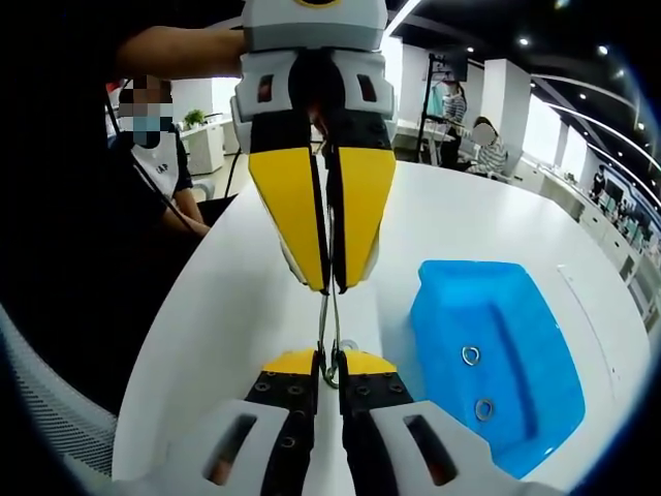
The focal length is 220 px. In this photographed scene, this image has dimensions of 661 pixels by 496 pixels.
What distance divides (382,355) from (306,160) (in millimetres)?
143

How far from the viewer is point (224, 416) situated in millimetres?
46

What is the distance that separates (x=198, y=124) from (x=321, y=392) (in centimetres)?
378.3

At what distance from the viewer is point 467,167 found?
5.720 ft

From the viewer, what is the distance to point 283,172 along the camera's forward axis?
0.064 meters

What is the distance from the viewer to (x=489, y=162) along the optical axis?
155.7cm

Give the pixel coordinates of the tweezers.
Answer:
(323, 322)

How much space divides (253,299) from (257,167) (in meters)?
0.148

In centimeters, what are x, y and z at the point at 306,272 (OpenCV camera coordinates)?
(-0.8, 0.6, 6.5)

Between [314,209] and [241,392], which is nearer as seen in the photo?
[314,209]

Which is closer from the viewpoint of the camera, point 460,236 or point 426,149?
point 460,236

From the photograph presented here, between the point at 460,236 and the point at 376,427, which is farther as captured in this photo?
the point at 460,236

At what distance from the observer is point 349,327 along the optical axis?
0.554 feet

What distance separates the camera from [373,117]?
0.074 m

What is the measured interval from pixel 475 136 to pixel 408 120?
215.8cm

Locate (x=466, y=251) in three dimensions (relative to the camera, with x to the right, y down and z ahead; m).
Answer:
(0.180, -0.001, 0.254)

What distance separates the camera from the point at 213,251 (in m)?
0.235

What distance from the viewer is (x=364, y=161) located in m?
0.069
